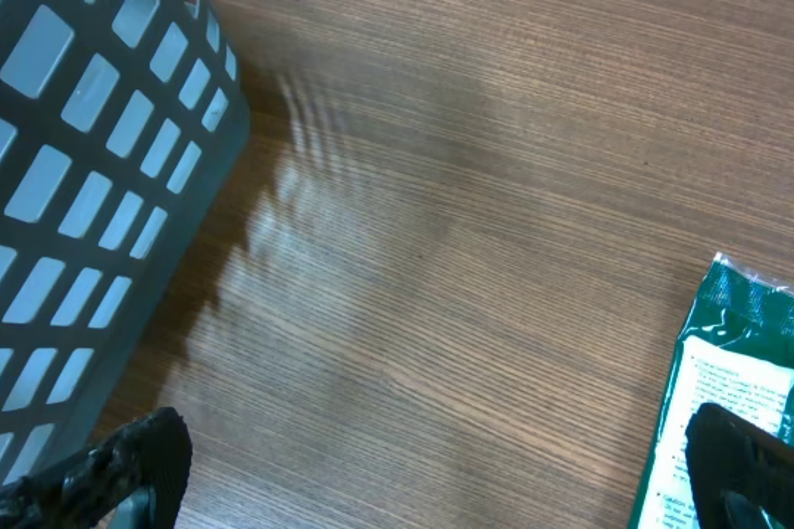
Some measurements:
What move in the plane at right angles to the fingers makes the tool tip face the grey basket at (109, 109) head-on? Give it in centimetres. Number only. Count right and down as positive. -12.6, -4.6
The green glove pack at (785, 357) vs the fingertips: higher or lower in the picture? higher
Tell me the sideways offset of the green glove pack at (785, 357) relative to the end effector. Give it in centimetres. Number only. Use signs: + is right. 17.2
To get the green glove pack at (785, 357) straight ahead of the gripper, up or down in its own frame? down
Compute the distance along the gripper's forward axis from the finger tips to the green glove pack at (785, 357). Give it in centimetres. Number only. 12.0
